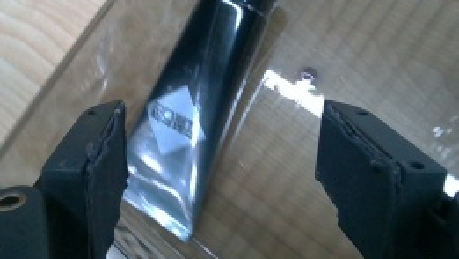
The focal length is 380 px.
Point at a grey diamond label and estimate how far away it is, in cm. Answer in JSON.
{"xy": [173, 111], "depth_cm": 19.9}
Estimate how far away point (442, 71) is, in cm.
18.8
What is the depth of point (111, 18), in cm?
17.5
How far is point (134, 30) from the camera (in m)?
0.193
